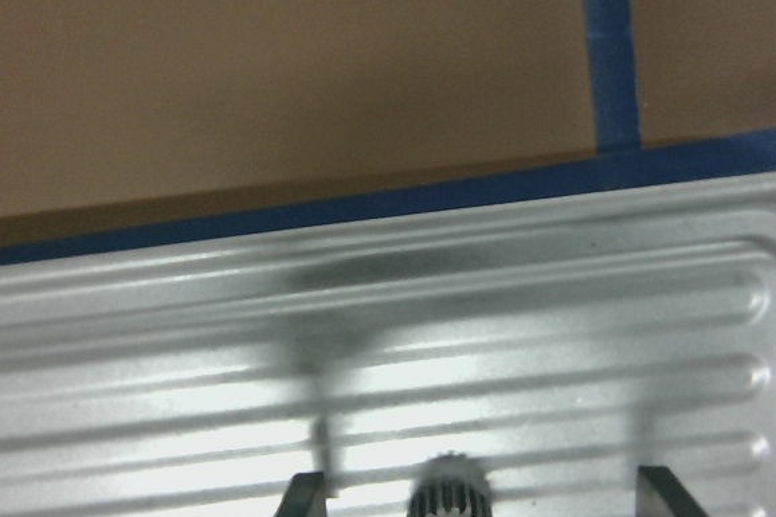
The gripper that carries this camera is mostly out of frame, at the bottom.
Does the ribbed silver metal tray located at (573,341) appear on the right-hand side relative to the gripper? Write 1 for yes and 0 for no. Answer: 1
